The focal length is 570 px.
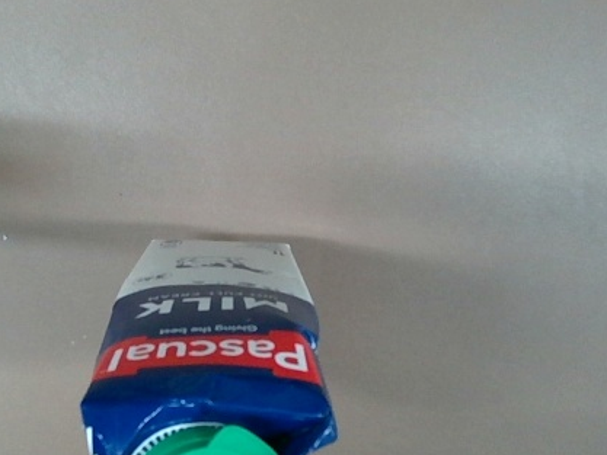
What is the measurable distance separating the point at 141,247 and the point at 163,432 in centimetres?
25.3

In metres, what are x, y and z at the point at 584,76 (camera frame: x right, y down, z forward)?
(0.169, -0.091, 0.370)

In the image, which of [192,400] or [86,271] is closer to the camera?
[192,400]

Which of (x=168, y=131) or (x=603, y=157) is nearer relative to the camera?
(x=168, y=131)

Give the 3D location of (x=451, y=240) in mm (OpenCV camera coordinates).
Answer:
(95, 9, 377)

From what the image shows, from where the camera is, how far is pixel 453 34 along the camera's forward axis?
358 mm

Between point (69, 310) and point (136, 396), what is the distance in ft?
0.876

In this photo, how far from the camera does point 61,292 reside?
355 mm

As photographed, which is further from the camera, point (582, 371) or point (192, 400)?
point (582, 371)

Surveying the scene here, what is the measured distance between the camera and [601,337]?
0.398m

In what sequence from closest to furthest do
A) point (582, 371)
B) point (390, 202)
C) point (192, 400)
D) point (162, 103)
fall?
point (192, 400) → point (162, 103) → point (390, 202) → point (582, 371)

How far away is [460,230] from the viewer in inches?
14.82

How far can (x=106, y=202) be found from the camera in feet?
1.148

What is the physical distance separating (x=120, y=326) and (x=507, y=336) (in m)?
0.304

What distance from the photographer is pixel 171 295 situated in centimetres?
17.8

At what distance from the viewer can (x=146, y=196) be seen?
352 mm

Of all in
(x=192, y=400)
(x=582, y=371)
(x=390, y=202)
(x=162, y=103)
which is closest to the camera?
(x=192, y=400)

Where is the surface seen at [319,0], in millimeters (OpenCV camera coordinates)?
(8, -133, 347)

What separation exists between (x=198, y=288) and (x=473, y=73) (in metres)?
0.251

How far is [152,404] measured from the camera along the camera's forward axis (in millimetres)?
117

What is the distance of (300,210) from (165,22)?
0.139m

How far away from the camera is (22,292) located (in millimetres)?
352

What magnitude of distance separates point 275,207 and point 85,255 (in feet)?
0.417
